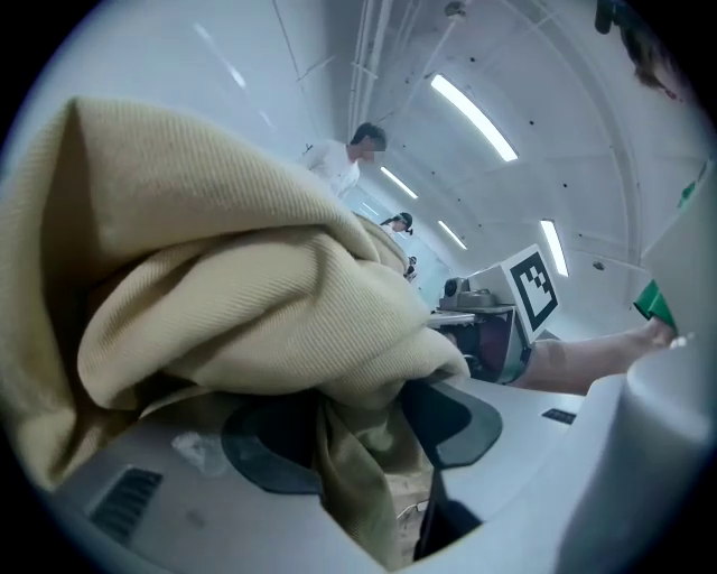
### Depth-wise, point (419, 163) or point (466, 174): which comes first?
point (466, 174)

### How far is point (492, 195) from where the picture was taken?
9.5 feet

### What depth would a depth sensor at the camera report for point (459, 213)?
14.7 feet

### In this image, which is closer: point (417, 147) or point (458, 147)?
point (458, 147)

